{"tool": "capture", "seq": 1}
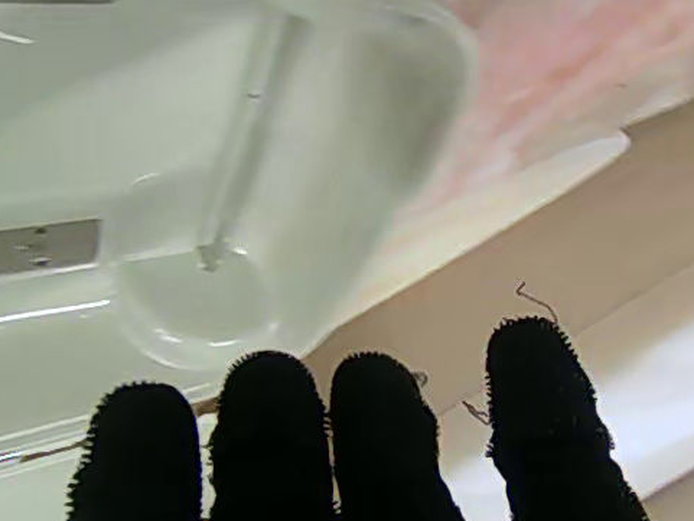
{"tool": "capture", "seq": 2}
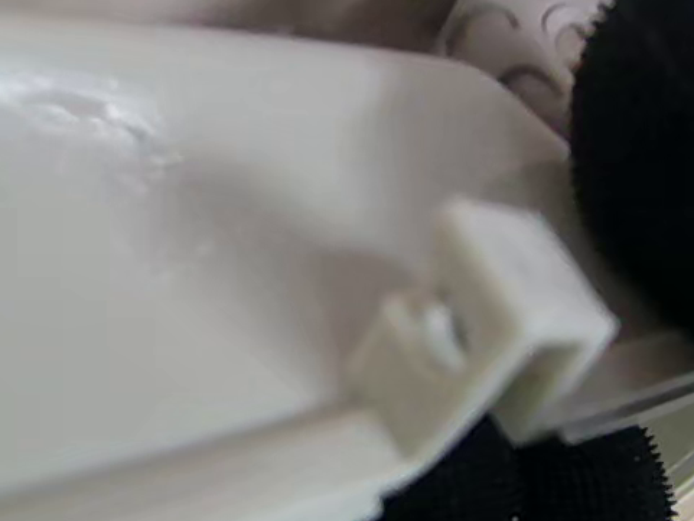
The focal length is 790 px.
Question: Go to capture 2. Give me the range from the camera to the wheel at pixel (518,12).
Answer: About 11.2 centimetres.

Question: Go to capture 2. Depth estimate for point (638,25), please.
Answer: About 8.1 centimetres.

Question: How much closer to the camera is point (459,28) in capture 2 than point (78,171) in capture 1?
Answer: 14.9 centimetres.

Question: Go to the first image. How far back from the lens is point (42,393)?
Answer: About 27.9 centimetres.

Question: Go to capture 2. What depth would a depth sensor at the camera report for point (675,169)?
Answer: About 7.4 centimetres.

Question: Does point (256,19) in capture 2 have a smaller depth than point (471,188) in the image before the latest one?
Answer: Yep.

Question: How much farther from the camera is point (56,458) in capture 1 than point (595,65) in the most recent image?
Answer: 20.2 centimetres.

